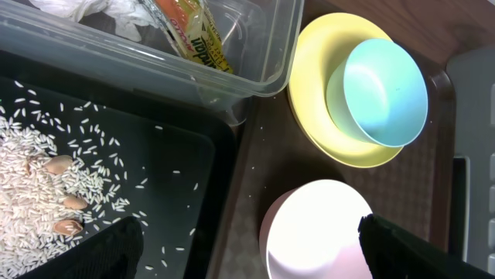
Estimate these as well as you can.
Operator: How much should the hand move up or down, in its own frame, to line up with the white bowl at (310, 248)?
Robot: down: 15 cm
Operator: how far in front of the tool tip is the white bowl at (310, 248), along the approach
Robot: 12 cm
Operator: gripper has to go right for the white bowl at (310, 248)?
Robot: yes
